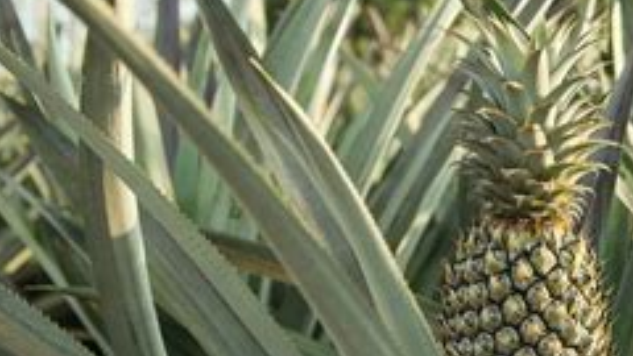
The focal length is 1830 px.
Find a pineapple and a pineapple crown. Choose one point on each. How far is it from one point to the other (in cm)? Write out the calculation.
Pineapple: at (528, 262), depth: about 118.0 cm
Pineapple crown: at (531, 122), depth: about 116.9 cm
Offset across the image: about 9.0 cm
Depth offset = 118.0 - 116.9 = 1.1 cm
Straight-line distance = sqrt(offset across the image^2 + depth offset^2) = sqrt(9.0^2 + 1.1^2) = 9.1 cm
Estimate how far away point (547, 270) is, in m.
1.176
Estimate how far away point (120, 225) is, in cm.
126.1
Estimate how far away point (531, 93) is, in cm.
118.3
